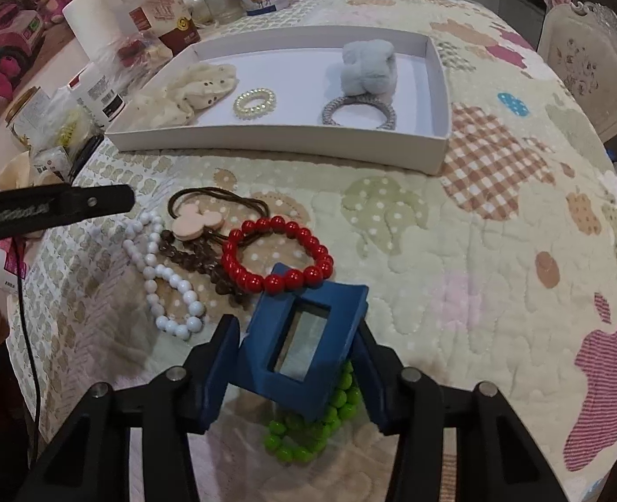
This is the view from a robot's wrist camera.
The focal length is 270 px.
the blue rectangular clip z distance from camera (inches) = 4.8
pink mouse charm position in the image = (197, 224)
white tray pixel = (285, 142)
depth reading for the quilted cloth at (501, 237) (inches) = 5.7
